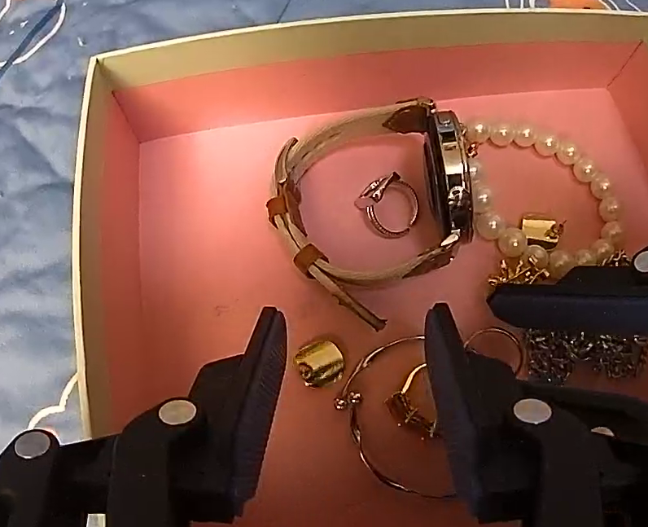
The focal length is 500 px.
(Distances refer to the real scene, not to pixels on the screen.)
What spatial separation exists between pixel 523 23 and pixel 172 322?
0.149m

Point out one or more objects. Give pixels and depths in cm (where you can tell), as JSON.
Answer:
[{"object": "beige-strap watch", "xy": [448, 186], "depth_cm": 12.9}, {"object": "silver ring", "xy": [387, 206]}, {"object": "small gold earring", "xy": [319, 361], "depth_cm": 14.8}, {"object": "silver chain", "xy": [588, 345]}, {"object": "pink-lined box", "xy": [359, 28], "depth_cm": 13.5}, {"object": "pearl bracelet", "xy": [588, 171]}]

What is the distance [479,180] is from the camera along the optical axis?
0.554 feet

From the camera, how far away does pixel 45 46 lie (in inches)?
6.99

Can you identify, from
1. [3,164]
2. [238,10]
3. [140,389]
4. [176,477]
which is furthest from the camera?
[238,10]

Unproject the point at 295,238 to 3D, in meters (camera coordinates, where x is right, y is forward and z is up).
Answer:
(-0.008, 0.147, 0.007)

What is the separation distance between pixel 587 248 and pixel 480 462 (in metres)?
0.117

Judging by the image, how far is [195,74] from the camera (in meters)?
0.142

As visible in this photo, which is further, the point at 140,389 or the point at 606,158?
the point at 606,158

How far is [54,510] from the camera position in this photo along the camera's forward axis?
0.062 metres

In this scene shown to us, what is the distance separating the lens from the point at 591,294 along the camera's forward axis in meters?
0.118

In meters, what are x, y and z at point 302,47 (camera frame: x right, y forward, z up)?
(-0.007, 0.140, 0.064)

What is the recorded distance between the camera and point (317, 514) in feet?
0.453

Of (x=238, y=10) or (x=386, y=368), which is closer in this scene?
(x=386, y=368)

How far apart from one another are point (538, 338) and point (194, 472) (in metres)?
0.120

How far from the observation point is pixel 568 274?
12.7cm

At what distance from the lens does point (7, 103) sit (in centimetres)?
16.9

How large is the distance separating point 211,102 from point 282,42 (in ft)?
0.116
